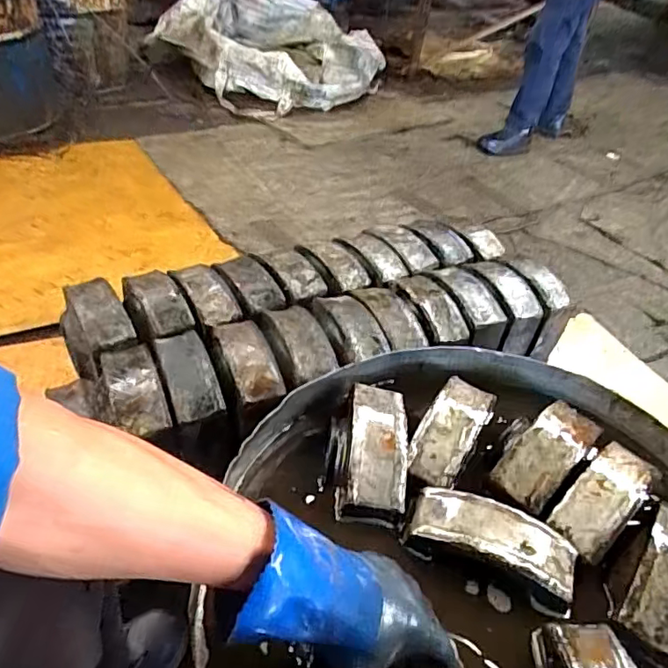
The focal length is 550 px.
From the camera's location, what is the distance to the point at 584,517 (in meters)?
0.558

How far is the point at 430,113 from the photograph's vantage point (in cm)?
218.2

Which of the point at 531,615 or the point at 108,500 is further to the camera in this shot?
the point at 531,615

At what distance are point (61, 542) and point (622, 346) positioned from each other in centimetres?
134.3

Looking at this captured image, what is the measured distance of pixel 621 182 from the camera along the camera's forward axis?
6.863 ft

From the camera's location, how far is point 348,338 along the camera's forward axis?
77.6cm

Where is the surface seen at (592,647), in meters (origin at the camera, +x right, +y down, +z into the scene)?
(0.221, 0.268, 0.470)

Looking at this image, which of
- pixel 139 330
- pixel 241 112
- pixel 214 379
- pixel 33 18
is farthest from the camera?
pixel 241 112

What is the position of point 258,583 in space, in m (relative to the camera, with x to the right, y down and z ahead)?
(-0.050, 0.165, 0.364)

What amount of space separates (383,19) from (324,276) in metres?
1.978

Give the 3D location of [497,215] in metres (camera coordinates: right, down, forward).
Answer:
(0.524, -0.380, 1.766)

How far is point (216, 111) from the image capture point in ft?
6.663

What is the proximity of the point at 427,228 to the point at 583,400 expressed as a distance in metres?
0.449

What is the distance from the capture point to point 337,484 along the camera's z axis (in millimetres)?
584

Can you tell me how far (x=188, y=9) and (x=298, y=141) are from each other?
794 millimetres

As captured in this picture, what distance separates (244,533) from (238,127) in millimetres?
1782

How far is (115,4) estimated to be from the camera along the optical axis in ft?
5.843

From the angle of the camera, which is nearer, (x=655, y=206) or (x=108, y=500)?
(x=108, y=500)

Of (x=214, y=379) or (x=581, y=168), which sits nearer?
(x=214, y=379)

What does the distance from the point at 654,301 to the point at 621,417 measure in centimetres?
105.9

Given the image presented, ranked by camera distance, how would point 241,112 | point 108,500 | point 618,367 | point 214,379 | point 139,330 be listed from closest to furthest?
point 108,500
point 214,379
point 139,330
point 618,367
point 241,112

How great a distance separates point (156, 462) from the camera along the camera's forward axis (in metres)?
0.360

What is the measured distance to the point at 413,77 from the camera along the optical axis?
254.4cm
